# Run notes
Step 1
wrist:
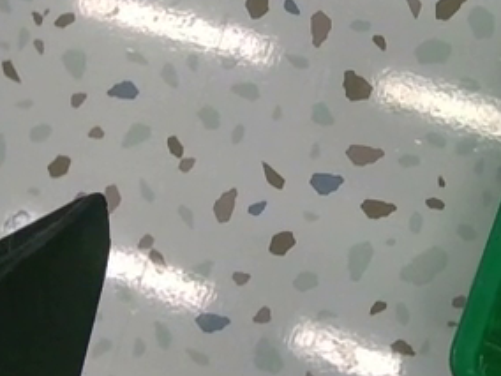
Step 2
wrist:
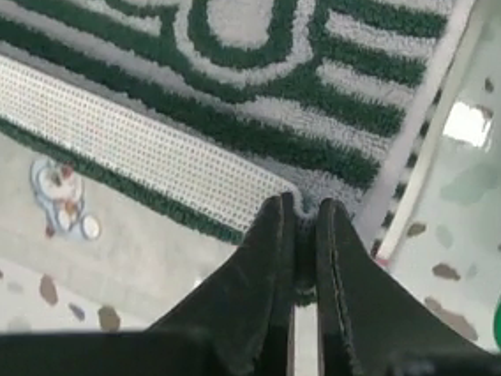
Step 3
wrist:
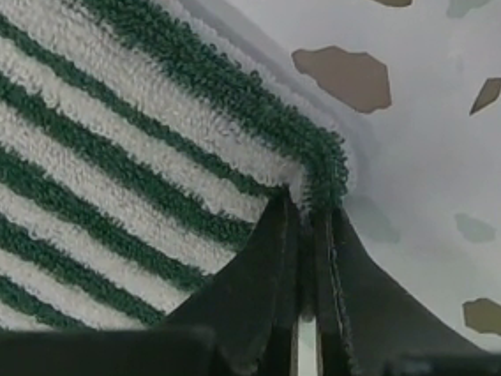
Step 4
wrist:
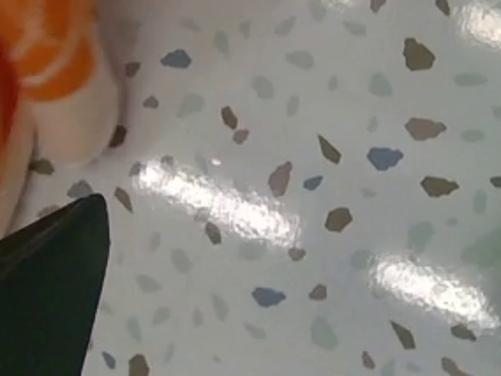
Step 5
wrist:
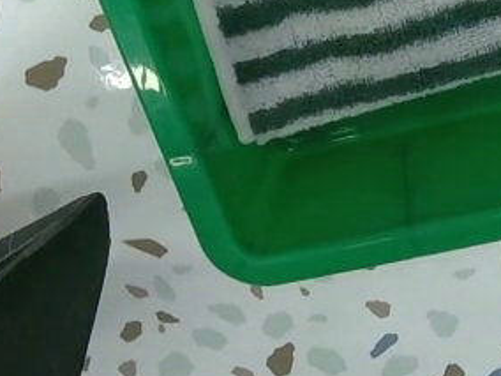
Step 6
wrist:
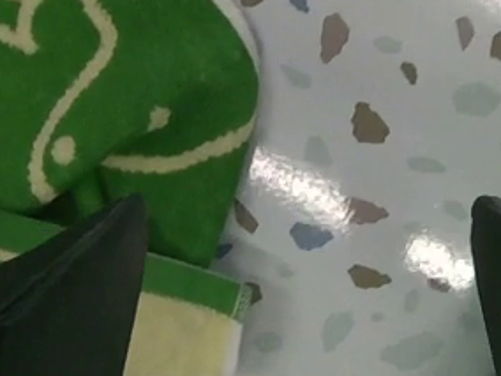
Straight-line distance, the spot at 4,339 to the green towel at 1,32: 25.6 cm.
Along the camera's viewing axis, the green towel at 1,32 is 31.2 cm out.
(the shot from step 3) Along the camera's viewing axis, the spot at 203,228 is 15.6 cm out.
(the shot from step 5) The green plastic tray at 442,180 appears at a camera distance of 21.2 cm.
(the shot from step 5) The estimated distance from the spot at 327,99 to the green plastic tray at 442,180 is 4.4 cm.
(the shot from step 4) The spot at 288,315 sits 39.4 cm from the camera.
